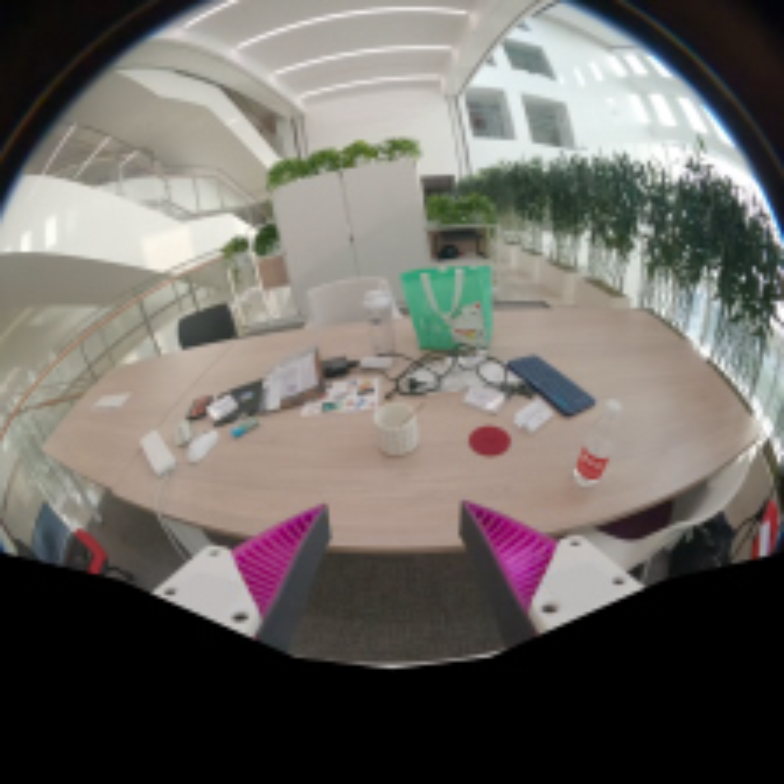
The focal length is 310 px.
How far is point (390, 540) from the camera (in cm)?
45.3
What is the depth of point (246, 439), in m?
0.71
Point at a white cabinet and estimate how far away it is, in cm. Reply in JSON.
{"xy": [351, 225], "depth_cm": 271.8}
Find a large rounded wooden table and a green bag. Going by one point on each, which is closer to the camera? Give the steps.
Large rounded wooden table: at (211, 491), depth ≈ 56.8 cm
Green bag: at (446, 306), depth ≈ 86.4 cm
Depths: 56.8 < 86.4
Closer: large rounded wooden table
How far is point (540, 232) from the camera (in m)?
3.37
